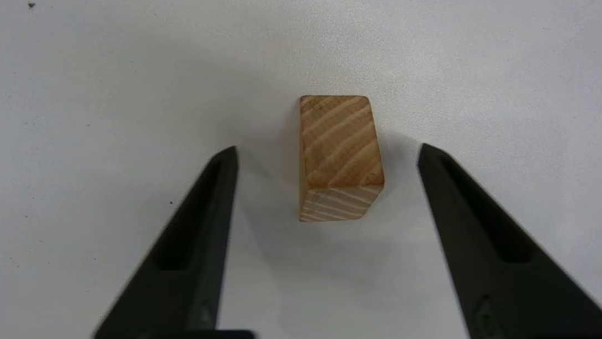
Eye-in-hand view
Prompt: Between the spot at 262,7 and the spot at 576,244, which is nearer the lens?
Response: spot at 262,7

Prompt: How much distance separates the camera from the small triangular block at 339,158 (centimeters)? No need to be exact. Number only.
Response: 12

Prompt: How far into the scene is the spot at 542,118, counting from the camera (centimeters)? No need to be exact. Number only.
Response: 14

Prompt: What is the distance between the small triangular block at 339,158 and the spot at 262,7, measured point to point (centimeters)? No need to be exact. Number only.
Response: 5

Prompt: how far away is the spot at 551,96 from the camera in this shot
Measure in centimeters. No need to be exact. Number only.
Response: 13

Prompt: What distance separates the spot at 562,10 from the camera (centimeters)? No need to be exact. Number only.
Response: 12

Prompt: Any idea how far the spot at 542,118 is from the spot at 344,187 (centimeters)? No need to be exact. Number only.
Response: 9

Prompt: please estimate depth for the spot at 344,187
Measure in centimeters. No need to be exact. Number only.
Response: 11

